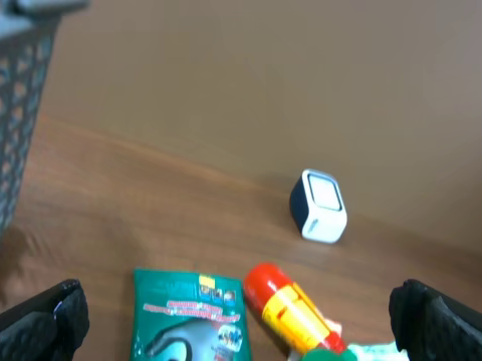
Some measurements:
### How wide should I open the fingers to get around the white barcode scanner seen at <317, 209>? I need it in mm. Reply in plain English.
Side to side, the width of the white barcode scanner seen at <317, 209> is about 104 mm.

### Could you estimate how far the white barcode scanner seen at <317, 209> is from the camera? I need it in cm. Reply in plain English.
Relative to the camera, the white barcode scanner seen at <317, 209> sits at a depth of 60.5 cm.

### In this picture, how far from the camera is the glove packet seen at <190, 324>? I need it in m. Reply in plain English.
The glove packet seen at <190, 324> lies at roughly 0.352 m from the camera.

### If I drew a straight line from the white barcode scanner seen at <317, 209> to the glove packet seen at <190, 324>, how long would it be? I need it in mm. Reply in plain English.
Taking depth into account, the white barcode scanner seen at <317, 209> and the glove packet seen at <190, 324> are 336 mm apart.

